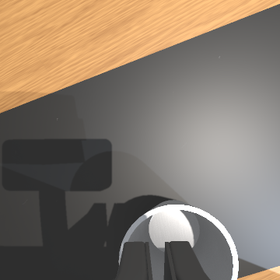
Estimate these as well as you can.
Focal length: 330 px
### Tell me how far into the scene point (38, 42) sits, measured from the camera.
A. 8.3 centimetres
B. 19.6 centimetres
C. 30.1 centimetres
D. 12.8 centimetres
C.

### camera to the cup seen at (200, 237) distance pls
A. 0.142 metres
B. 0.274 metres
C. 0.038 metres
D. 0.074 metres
B.

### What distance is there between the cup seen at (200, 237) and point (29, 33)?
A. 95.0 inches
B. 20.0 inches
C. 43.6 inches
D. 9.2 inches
D.

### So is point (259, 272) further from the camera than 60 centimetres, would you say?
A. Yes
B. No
B.

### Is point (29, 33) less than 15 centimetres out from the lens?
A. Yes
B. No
B.

